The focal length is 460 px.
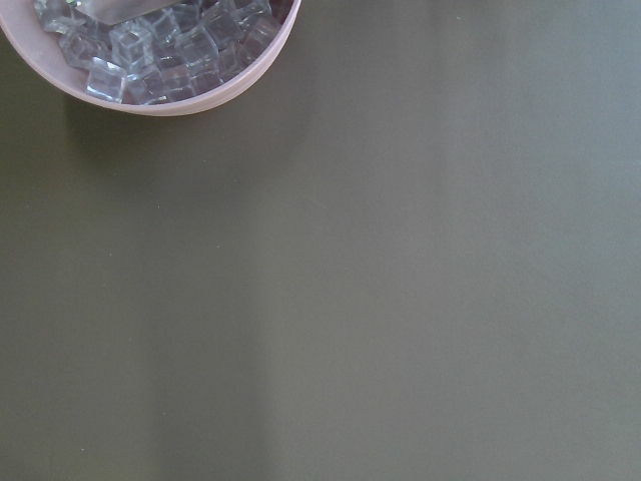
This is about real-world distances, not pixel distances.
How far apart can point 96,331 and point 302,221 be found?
18.5cm

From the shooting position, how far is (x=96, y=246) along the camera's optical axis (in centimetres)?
36.8

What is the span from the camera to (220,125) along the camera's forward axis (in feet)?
1.213

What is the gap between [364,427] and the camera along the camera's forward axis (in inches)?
14.36

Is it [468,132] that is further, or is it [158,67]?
[468,132]

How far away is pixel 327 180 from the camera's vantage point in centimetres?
36.9

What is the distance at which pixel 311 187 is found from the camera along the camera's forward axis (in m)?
0.369

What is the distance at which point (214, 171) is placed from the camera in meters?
0.369

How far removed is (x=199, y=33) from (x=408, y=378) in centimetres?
29.6

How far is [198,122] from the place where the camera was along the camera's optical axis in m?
0.370

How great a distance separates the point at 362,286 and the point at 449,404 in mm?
115

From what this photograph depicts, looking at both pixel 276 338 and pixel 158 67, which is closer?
pixel 158 67

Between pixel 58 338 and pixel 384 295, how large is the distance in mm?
261

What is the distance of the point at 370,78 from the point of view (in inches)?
14.57

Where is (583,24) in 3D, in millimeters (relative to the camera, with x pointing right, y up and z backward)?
(210, 172, -370)

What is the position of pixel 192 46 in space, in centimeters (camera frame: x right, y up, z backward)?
(-8.8, 13.1, -31.5)

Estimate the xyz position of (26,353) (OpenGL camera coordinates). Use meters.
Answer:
(-0.235, -0.091, -0.367)

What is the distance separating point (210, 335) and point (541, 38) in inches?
13.95

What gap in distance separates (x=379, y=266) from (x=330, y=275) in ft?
0.130

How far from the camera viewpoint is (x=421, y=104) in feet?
1.212
